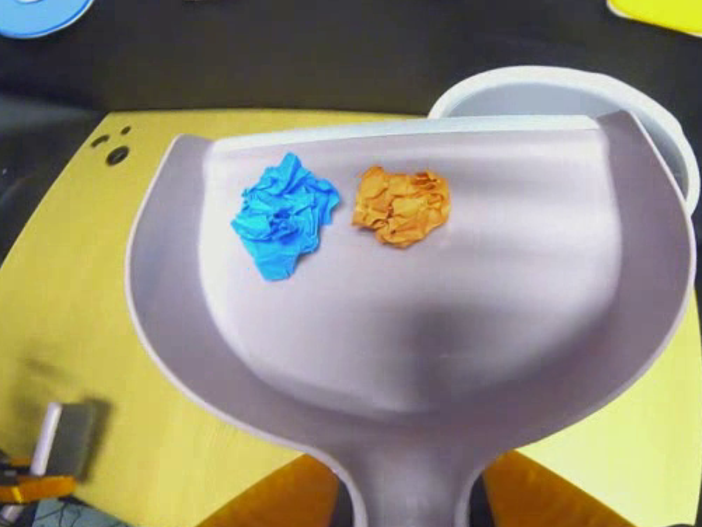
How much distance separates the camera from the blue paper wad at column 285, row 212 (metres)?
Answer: Roughly 0.185m.
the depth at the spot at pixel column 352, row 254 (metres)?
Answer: 0.183m, roughly.
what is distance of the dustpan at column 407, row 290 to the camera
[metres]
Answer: It's about 0.172m away.
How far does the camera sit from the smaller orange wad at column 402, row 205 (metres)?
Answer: 0.177m, roughly.
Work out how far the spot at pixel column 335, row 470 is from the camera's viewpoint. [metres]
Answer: Maybe 0.113m.
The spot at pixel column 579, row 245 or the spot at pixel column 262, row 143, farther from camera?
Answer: Looks like the spot at pixel column 262, row 143.
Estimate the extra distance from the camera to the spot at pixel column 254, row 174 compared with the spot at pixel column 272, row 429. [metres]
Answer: Roughly 0.070m.
